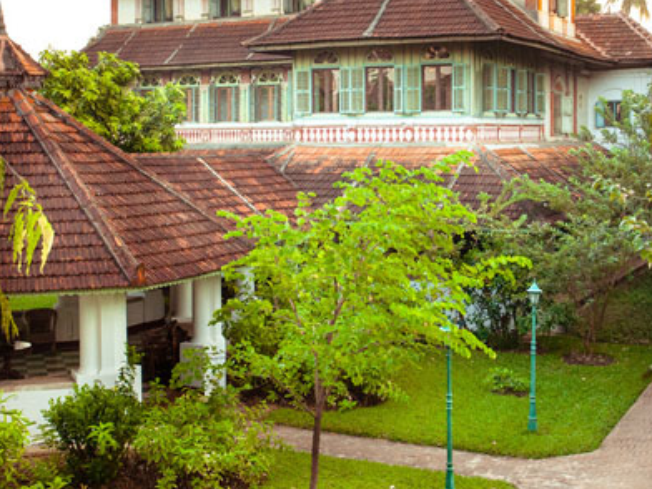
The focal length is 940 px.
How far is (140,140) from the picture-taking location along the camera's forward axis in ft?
82.5

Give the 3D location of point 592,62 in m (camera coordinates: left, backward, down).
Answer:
(-8.95, -31.15, -6.11)

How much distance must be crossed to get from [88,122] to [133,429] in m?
12.9

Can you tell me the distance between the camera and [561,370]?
19232mm

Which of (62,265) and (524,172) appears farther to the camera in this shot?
(524,172)

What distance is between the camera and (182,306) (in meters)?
19.7

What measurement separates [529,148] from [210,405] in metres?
14.7

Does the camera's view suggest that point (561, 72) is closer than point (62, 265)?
No

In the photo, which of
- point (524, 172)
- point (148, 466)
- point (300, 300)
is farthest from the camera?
point (524, 172)

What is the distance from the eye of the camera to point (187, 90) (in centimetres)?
3491

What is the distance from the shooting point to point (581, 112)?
3273 centimetres

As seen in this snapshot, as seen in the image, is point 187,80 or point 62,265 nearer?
point 62,265

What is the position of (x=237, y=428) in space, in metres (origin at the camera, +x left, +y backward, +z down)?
(1.25, -13.54, 2.58)

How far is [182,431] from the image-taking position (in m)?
13.1

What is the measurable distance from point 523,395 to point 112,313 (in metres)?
7.64

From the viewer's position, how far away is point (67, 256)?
1428cm

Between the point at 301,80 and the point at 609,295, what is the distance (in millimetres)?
10558

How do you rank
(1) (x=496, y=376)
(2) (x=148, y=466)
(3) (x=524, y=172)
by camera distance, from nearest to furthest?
(2) (x=148, y=466), (1) (x=496, y=376), (3) (x=524, y=172)

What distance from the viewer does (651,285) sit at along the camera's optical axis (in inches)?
1020

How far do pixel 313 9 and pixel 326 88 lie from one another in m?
2.41

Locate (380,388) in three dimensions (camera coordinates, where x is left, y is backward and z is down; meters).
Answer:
(-0.74, -13.06, 1.96)

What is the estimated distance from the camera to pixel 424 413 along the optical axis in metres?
16.4

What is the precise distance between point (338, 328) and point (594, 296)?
37.3 feet
